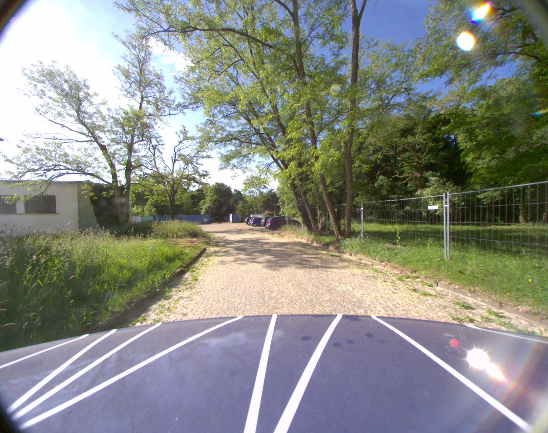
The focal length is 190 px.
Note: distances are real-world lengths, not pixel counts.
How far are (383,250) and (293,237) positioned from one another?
795cm

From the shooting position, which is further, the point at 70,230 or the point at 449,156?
the point at 449,156

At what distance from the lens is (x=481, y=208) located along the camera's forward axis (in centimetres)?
2115

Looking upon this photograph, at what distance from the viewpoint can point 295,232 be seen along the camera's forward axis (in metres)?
15.5

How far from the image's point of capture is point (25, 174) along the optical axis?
37.9 ft

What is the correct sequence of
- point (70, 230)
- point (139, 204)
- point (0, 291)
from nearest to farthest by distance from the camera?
point (0, 291), point (70, 230), point (139, 204)

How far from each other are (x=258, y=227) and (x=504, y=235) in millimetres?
24235

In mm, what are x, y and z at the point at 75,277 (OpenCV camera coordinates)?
(-3857, 1141, 3725)

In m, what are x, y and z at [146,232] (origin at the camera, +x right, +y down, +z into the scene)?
(-10.64, 1.11, 15.94)

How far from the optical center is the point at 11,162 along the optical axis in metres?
10.6

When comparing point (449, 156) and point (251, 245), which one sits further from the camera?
point (449, 156)

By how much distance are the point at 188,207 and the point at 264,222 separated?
190 ft

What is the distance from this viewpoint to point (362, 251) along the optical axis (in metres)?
7.12

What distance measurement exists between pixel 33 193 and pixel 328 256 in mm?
21282

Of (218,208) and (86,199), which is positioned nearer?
(86,199)

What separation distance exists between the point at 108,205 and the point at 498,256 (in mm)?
26914

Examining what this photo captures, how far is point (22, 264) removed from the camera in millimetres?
3183

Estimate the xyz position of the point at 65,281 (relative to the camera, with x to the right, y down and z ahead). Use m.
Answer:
(-3.65, 1.09, 3.35)

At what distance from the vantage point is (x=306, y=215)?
12760 mm

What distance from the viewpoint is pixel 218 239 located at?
53.6ft

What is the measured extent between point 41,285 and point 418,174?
103 feet

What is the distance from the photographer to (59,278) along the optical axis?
3.18m

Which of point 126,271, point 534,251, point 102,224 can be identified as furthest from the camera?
point 102,224
